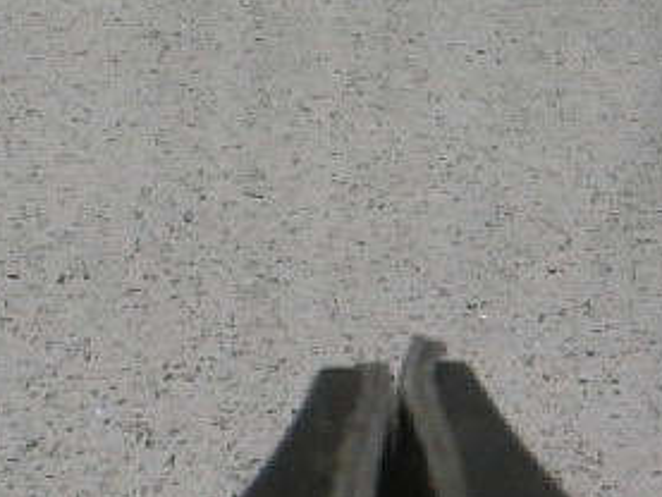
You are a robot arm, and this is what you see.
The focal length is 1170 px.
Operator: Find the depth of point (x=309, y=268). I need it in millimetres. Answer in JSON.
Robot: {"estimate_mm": 364}
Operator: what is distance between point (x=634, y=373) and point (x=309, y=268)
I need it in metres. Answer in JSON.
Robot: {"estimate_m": 0.103}
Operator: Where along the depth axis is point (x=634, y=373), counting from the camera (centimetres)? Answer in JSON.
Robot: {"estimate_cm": 34.2}
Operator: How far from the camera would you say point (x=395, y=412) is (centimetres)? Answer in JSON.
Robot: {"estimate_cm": 11.4}
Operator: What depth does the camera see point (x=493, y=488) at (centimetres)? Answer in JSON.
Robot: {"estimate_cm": 9.2}
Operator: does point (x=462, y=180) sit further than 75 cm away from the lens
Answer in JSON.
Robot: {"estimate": false}
